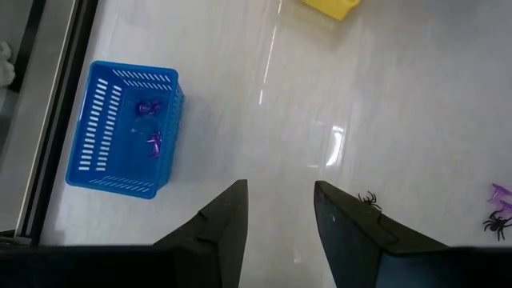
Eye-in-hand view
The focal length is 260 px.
(1) Please work out how wide the blue basket is.
Solution: 11.4 cm.
(2) What is the distance between the camera and the black toy spider near (x=497, y=222)?
Solution: 30.4 cm.
(3) What distance is the blue basket from the camera at?
Solution: 34.9 cm.
